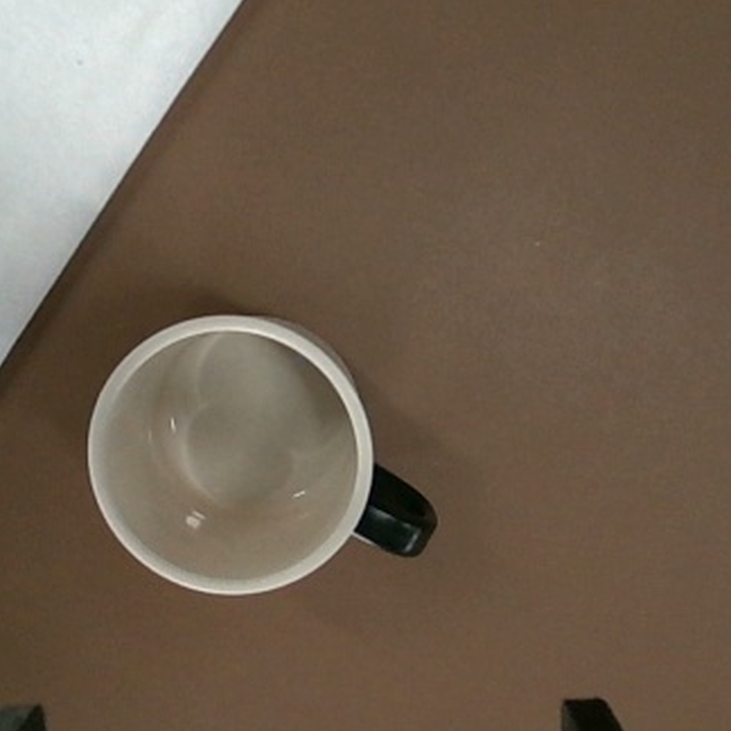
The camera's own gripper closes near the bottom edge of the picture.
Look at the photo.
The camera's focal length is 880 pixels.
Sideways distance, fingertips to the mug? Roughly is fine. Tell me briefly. Should be 4 cm to the left.
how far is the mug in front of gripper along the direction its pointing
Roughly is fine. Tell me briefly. Around 21 cm to go.
